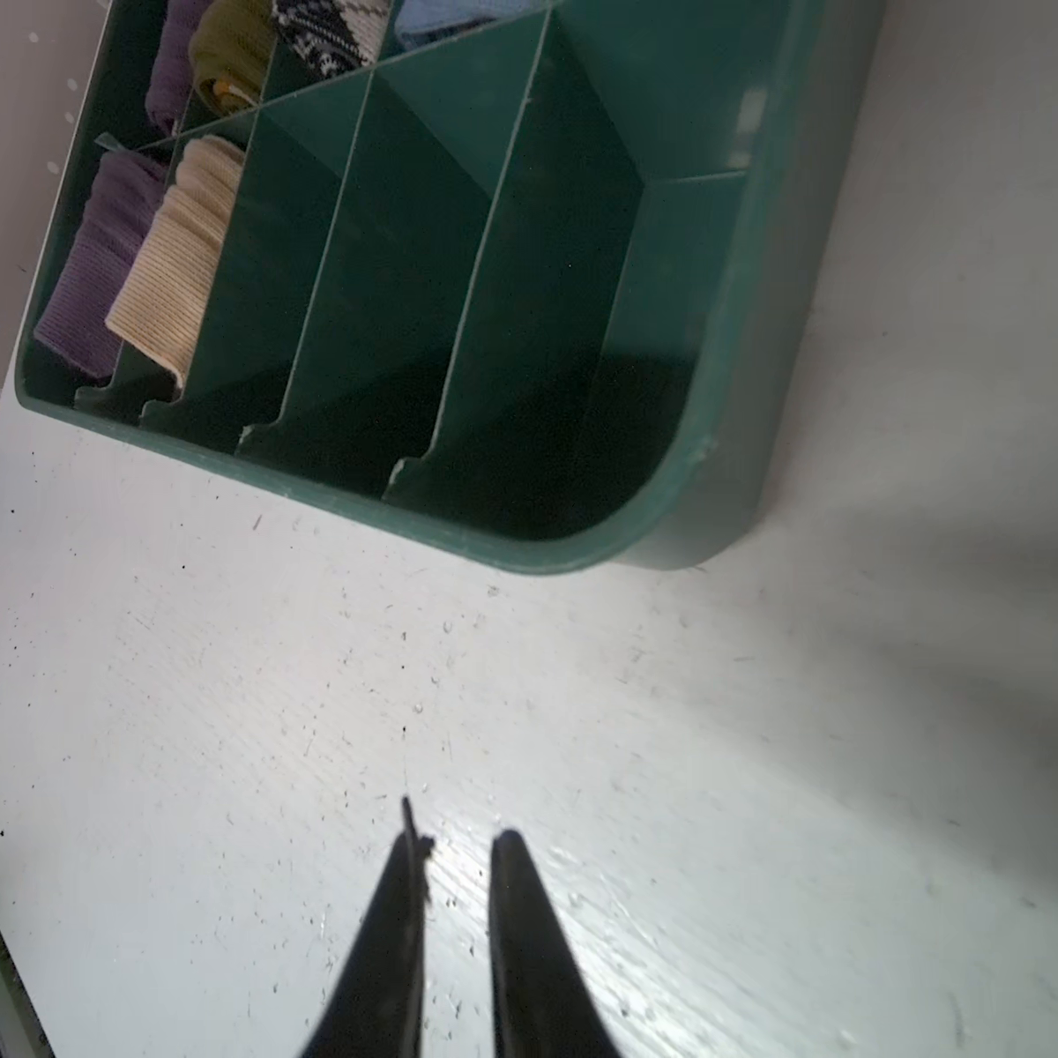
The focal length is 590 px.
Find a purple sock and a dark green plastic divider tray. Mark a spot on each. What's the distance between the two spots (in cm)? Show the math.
Purple sock: at (127, 189), depth: about 24.9 cm
Dark green plastic divider tray: at (515, 280), depth: about 14.9 cm
Difference in the image plane: about 17.0 cm
Depth difference = 24.9 - 14.9 = 10.0 cm
Straight-line distance = sqrt(difference in the image plane^2 + depth difference^2) = sqrt(17.0^2 + 10.0^2) = 19.7 cm
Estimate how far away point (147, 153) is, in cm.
25.8
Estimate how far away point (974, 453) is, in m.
0.13
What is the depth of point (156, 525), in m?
0.34
